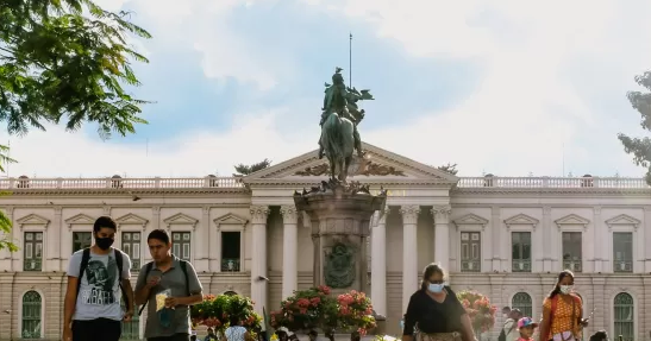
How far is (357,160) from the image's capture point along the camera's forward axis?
2542 cm

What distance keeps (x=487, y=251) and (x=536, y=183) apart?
4.56 metres

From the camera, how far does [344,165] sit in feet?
79.2

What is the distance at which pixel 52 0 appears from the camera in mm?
10241

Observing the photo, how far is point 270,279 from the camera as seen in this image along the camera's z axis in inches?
2605

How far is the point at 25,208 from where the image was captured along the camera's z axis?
2655 inches

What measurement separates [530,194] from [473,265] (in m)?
4.98

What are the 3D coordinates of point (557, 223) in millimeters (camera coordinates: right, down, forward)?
(12629, 2921, 65926)

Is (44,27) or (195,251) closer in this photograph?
(44,27)

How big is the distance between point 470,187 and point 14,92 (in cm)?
5523

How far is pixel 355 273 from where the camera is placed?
23438 mm

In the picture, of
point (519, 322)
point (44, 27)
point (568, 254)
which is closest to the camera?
point (44, 27)

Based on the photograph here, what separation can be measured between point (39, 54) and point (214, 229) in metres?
56.2

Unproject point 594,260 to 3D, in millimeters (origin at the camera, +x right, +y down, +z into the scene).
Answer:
(14539, 4895, 65432)

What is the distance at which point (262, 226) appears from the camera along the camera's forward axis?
6551 cm

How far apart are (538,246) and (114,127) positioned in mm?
55850

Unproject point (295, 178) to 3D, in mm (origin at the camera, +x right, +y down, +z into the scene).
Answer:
(-1586, 453, 64764)

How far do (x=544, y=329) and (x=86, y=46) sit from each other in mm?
4942

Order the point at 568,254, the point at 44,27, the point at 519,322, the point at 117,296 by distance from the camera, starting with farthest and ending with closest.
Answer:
the point at 568,254
the point at 519,322
the point at 44,27
the point at 117,296

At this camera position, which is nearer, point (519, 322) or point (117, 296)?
point (117, 296)

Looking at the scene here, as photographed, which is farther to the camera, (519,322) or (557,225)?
(557,225)

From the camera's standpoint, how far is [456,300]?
9.33m

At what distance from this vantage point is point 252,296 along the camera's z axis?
214ft
